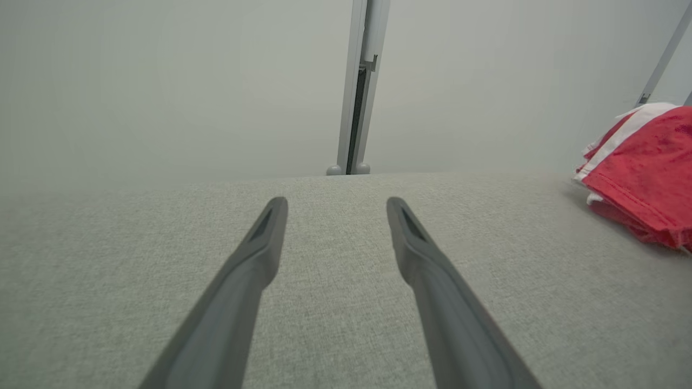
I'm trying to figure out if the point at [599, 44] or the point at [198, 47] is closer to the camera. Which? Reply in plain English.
The closer one is the point at [198, 47].
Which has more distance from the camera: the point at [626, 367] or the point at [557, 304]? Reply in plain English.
the point at [557, 304]
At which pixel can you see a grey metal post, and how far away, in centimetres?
[358, 86], 62.9 cm
